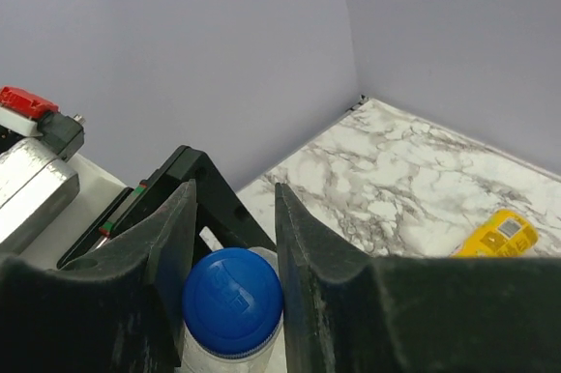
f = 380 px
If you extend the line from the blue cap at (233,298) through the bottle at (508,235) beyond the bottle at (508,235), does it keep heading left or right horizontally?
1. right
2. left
1

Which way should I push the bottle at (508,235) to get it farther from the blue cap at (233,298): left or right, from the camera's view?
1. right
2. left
1

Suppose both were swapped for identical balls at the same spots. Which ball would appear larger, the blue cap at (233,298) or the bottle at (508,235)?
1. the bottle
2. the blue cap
2

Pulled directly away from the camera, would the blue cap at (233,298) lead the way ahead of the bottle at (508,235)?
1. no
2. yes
1

